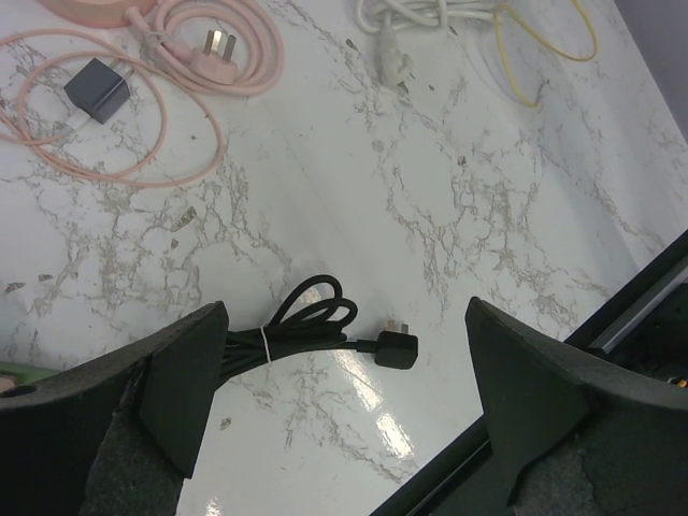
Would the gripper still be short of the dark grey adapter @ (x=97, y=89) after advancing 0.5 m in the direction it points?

No.

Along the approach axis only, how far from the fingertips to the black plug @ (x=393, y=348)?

About 0.088 m along the axis.

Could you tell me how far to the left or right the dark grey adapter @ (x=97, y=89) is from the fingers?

Maybe 0.185 m to the left.

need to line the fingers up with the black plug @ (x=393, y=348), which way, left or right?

right

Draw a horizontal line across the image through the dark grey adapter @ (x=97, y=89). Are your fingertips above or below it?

The fingertips appear below the dark grey adapter @ (x=97, y=89) in the image.

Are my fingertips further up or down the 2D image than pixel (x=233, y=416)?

The fingertips are further up in the 2D image.

